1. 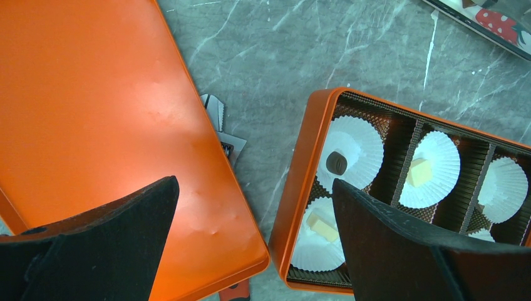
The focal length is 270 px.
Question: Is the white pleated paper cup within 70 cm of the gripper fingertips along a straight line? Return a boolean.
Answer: true

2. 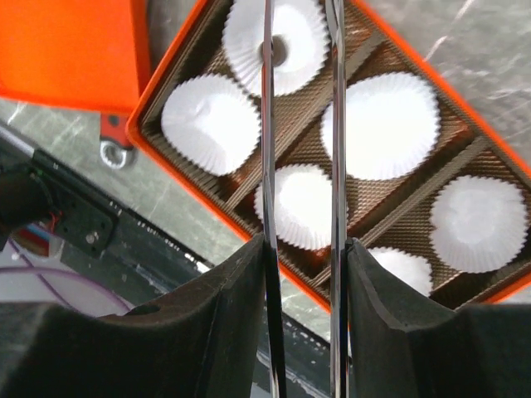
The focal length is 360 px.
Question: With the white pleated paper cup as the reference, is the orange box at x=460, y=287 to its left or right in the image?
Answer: right

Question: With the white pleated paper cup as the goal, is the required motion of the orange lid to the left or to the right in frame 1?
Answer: right

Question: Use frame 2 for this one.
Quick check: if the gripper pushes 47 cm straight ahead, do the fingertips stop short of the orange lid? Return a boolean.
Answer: false

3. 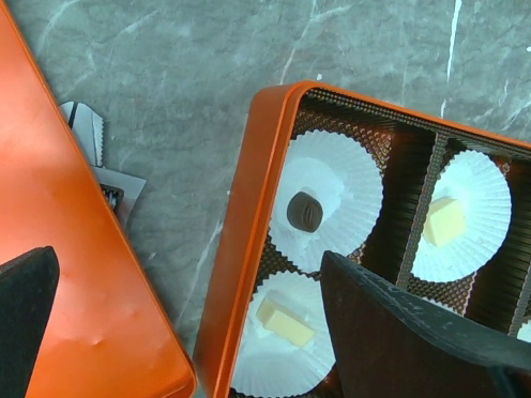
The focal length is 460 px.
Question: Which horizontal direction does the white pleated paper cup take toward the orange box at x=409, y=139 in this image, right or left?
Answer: right

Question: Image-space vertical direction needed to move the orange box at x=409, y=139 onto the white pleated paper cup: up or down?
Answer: down

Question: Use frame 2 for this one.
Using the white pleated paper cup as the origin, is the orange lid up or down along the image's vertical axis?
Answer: up

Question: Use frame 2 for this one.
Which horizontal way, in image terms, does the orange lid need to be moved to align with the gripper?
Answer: right

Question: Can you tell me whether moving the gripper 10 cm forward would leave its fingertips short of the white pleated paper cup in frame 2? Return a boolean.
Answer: true

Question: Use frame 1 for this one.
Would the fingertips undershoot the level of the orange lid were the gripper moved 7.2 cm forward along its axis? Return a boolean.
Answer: true

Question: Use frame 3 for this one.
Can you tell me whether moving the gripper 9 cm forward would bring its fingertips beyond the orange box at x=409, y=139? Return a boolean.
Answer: false

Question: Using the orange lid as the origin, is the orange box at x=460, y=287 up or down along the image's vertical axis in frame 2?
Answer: down

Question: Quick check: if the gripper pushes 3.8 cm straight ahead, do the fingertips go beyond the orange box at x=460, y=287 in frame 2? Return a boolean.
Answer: false

